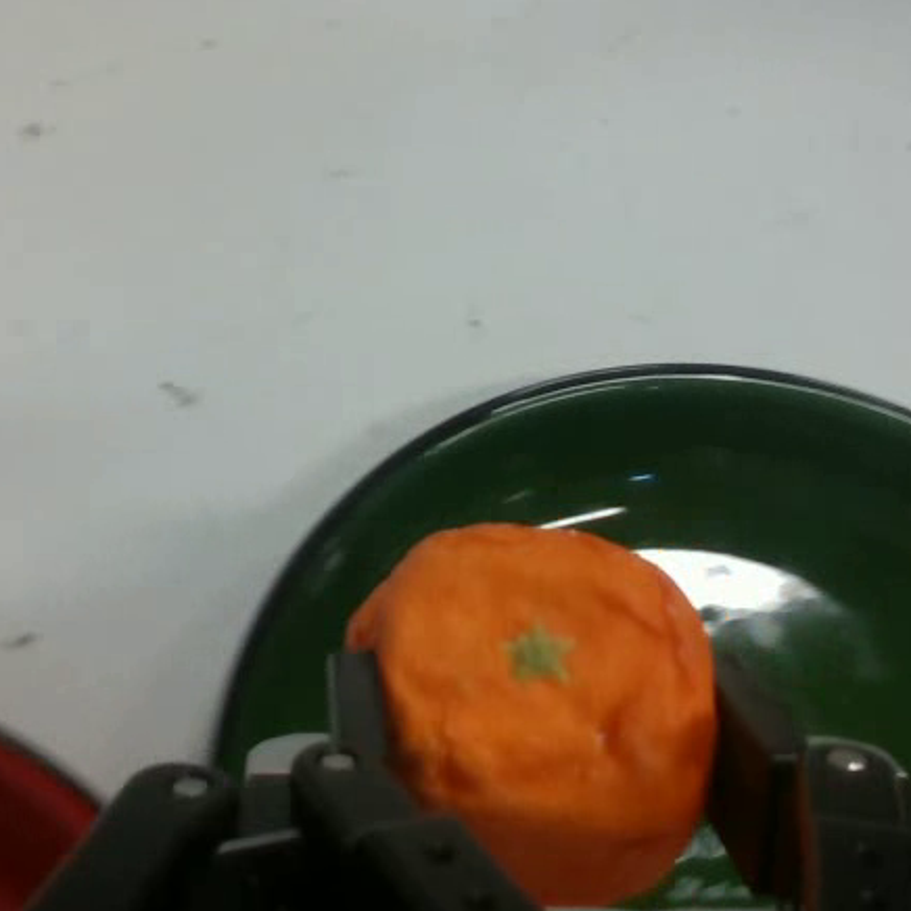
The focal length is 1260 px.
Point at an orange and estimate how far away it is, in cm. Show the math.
Position in the image: (533, 707)
Opposite edges: (400, 559), (697, 823)
Apparent size = √((697 - 400)² + (823 - 559)²) = 397 px
Real size ≈ 5.1 cm
Depth = focal length × real size / apparent size = 1260 × 5.1 / 397 = 16.2 cm
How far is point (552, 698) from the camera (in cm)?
15.7
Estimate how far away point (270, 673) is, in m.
0.287
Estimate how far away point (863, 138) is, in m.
0.370
